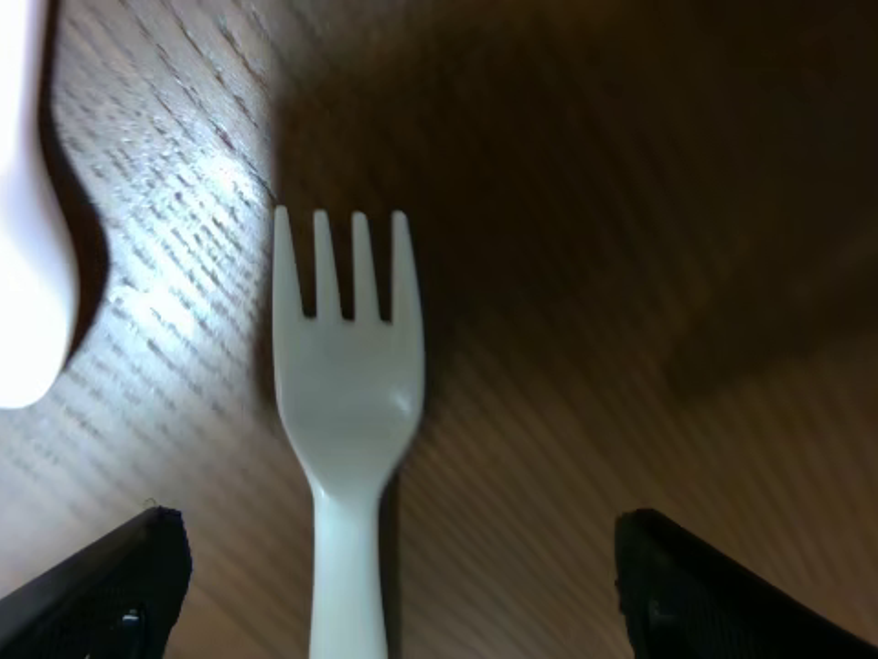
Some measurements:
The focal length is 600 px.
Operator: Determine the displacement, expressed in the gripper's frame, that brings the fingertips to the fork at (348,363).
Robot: 7 millimetres left, 21 millimetres up and 21 millimetres forward
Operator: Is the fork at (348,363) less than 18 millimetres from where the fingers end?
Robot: no
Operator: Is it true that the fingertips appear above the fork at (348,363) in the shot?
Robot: no
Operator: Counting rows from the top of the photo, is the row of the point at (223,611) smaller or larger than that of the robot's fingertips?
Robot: larger
